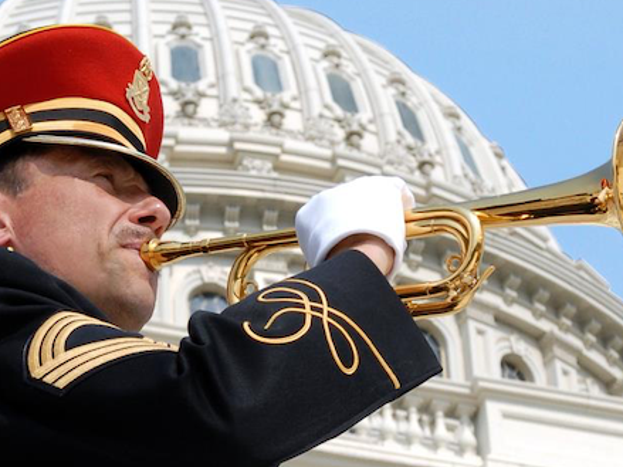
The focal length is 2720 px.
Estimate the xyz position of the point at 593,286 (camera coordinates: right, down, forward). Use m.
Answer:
(4.61, 0.86, 44.34)

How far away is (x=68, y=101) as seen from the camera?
4.82 meters

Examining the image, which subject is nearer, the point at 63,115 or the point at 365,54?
the point at 63,115

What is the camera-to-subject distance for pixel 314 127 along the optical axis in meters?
45.2

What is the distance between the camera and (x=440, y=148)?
4793 cm

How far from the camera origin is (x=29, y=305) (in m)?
4.29

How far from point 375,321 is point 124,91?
86cm

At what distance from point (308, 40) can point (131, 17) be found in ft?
11.1

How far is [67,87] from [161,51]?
139ft

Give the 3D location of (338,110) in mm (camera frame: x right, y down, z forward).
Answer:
(463, -2120, 46670)

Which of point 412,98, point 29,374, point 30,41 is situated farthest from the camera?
point 412,98

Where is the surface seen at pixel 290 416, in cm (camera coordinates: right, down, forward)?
(-3, 28, 408)

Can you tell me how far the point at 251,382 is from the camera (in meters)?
4.07

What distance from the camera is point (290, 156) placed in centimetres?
4345

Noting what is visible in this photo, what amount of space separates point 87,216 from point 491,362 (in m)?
36.3

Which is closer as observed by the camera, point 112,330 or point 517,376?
point 112,330

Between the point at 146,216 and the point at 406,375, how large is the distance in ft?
2.07

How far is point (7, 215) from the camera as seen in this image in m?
4.67

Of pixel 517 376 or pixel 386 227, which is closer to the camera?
pixel 386 227

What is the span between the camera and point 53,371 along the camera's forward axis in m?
4.13

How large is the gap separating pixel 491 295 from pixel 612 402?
18854 mm

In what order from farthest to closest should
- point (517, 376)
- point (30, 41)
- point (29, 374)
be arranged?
1. point (517, 376)
2. point (30, 41)
3. point (29, 374)

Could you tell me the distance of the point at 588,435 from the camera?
2331 centimetres
